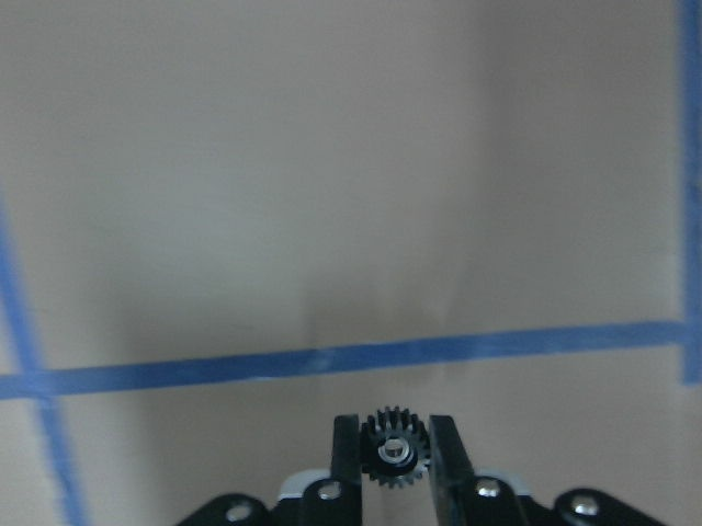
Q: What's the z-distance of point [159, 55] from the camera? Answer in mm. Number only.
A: 171
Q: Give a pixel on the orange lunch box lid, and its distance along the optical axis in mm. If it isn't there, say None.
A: None
